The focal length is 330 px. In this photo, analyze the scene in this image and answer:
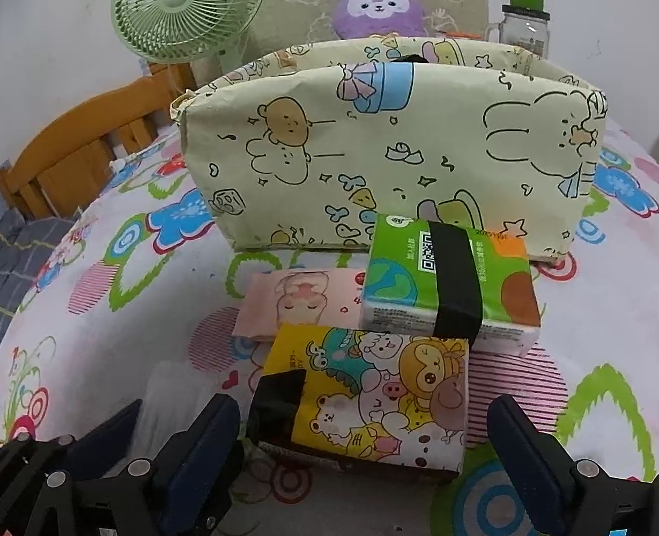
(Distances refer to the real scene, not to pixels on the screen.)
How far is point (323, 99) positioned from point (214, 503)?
0.150m

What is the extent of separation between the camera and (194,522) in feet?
0.206

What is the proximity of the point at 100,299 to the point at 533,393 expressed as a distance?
0.279 meters

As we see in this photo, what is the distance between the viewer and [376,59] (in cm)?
22.3

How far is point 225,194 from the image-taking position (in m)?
0.166

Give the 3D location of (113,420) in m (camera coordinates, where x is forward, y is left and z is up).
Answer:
(0.109, 0.096, -0.061)

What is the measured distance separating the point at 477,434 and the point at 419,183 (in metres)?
0.106

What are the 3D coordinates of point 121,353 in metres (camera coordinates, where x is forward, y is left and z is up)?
(0.166, 0.127, -0.047)

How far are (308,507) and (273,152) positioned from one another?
0.148 m

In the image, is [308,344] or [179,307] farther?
[179,307]

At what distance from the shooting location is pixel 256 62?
0.654 feet

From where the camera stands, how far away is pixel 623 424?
0.086 meters

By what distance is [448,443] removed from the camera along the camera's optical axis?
0.281ft

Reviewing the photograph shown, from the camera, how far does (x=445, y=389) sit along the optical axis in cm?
9.8

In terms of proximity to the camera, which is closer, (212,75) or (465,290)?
(465,290)

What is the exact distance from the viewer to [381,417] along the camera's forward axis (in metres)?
0.096

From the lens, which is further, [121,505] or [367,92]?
[367,92]

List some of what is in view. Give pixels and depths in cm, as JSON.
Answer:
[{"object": "yellow tissue pack", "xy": [370, 397], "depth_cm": 10.1}]
